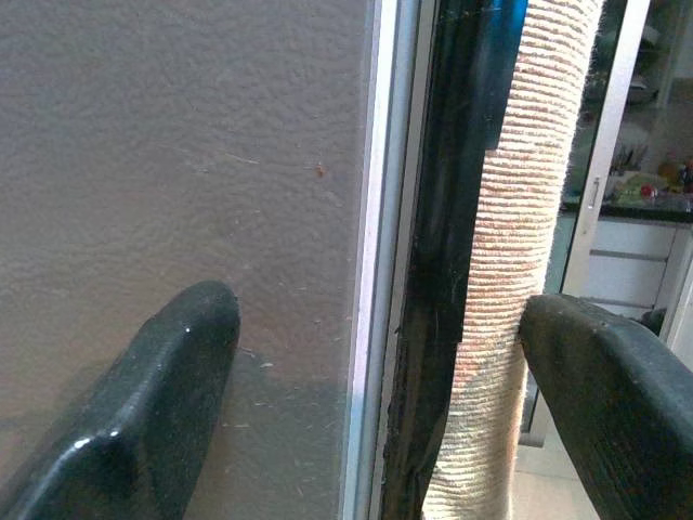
- the spot at 631,426 observed depth (centimeters): 6.4
- distance from the spot at 511,368 to the spot at 534,211 (centimeters): 3.6
- sensor-to-spot at 335,505 distance (centimeters): 11.9
- the spot at 534,211 z distance from camera (centimeters): 9.3
- the spot at 511,368 distance to camera (centimeters): 10.1
- camera-to-spot at 468,85 distance (centimeters): 7.8
- the spot at 59,69 observed depth (centimeters): 9.3
- measured depth of the spot at 454,155 (centimeters): 8.2
